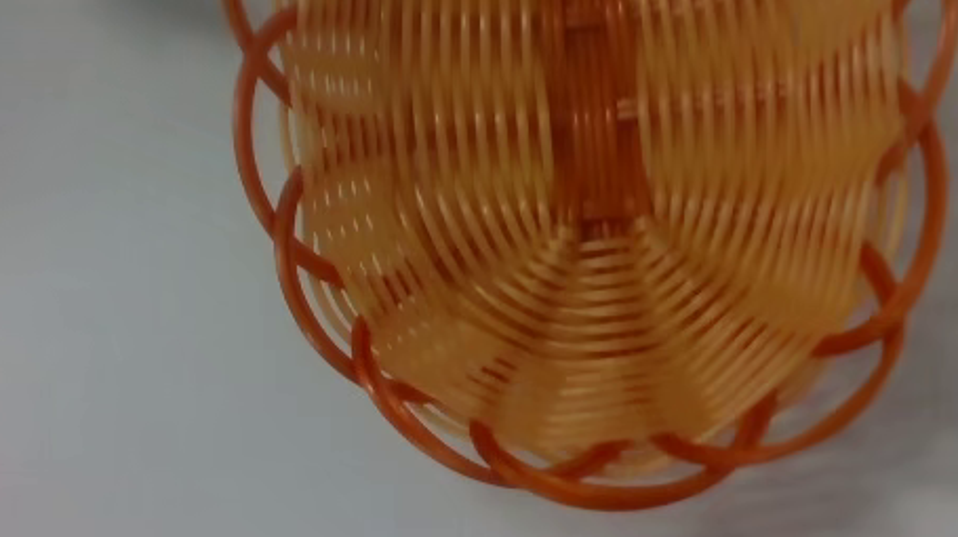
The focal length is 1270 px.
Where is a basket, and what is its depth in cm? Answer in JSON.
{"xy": [580, 55], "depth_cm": 24.6}
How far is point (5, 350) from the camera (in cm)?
24.7
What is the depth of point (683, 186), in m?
0.23
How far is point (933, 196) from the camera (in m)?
0.20
